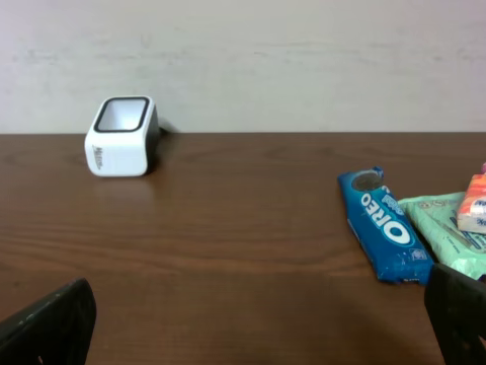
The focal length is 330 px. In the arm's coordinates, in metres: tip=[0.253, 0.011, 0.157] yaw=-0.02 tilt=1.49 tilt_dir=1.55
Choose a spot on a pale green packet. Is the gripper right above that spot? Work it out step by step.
Pale green packet: at (478, 253)
Going straight down, the gripper lands: below the image
Error right in the image ~ 0.201 m
Error up in the image ~ 0.159 m
Image right, in the arm's axes = (cos(yaw), sin(yaw)) = (cos(-0.02), sin(-0.02)) = (1.000, -0.020)
Image up, in the arm's axes = (-sin(yaw), cos(yaw)) = (0.020, 1.000)
Move = error right * image right + error up * image up = 0.201 * (1.000, -0.020) + 0.159 * (0.020, 1.000) = (0.204, 0.155) m
Goal = tip + move = (0.253, 0.011) + (0.204, 0.155) = (0.457, 0.166) m
Length of the move = sqrt(0.204**2 + 0.155**2) = 0.256 m
Lined up (within 0.02 m)? 0.256 >= 0.02, so no
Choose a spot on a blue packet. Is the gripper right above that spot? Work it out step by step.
Blue packet: at (383, 231)
Going straight down, the gripper lands: below the image
Error right in the image ~ 0.127 m
Error up in the image ~ 0.196 m
Image right, in the arm's axes = (cos(yaw), sin(yaw)) = (cos(-0.02), sin(-0.02)) = (1.000, -0.020)
Image up, in the arm's axes = (-sin(yaw), cos(yaw)) = (0.020, 1.000)
Move = error right * image right + error up * image up = 0.127 * (1.000, -0.020) + 0.196 * (0.020, 1.000) = (0.131, 0.193) m
Goal = tip + move = (0.253, 0.011) + (0.131, 0.193) = (0.384, 0.204) m
Length of the move = sqrt(0.131**2 + 0.193**2) = 0.233 m
Lined up (within 0.02 m)? 0.233 >= 0.02, so no
